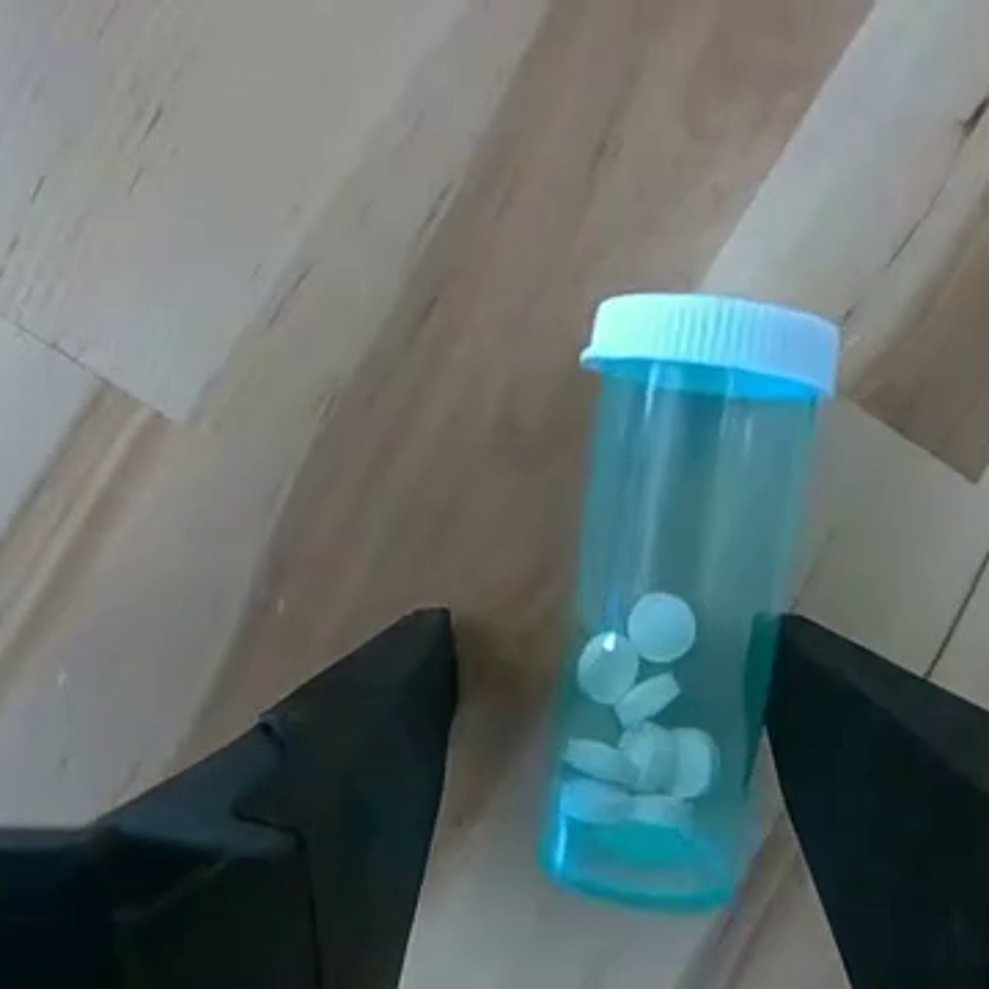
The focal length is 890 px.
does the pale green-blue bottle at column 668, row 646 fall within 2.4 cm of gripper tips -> yes
